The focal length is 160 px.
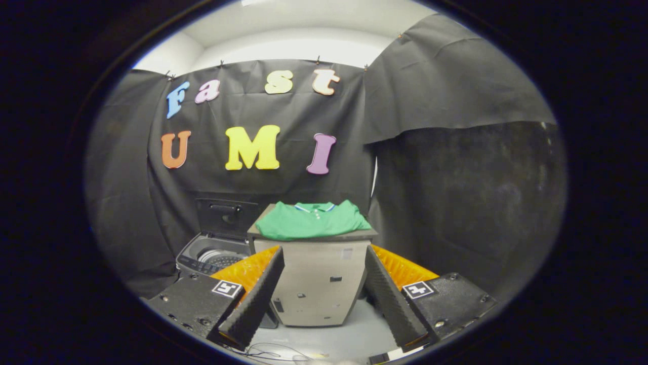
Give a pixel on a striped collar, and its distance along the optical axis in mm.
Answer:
(327, 208), 608 mm

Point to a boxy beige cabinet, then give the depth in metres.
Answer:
(317, 284), 0.462 metres

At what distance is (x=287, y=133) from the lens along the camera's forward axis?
0.95 meters

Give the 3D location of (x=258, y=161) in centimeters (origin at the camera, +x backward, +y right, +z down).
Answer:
(-94.4, -43.8, -16.3)

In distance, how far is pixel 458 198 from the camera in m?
0.43

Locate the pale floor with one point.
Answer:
[349, 339]

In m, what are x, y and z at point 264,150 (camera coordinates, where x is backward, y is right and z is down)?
(-0.942, -0.400, -0.242)

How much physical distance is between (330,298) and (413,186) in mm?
663

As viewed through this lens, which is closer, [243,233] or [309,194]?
[243,233]

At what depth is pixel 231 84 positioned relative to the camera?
80.8cm

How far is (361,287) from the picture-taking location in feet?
1.61

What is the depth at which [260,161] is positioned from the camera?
3.107 ft

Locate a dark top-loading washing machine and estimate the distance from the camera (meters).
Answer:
(212, 253), 0.606 meters

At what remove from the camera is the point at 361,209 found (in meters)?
1.05

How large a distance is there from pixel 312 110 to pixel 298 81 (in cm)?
29.0

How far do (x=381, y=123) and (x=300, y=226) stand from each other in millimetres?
732

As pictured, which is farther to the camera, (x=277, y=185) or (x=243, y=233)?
(x=277, y=185)

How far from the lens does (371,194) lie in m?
1.04

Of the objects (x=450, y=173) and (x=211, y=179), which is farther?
(x=211, y=179)

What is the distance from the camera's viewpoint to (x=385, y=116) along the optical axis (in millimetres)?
763

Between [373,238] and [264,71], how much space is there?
1.34 metres
